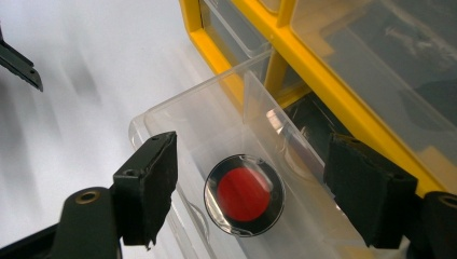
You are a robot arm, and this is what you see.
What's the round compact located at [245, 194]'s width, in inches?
2.4
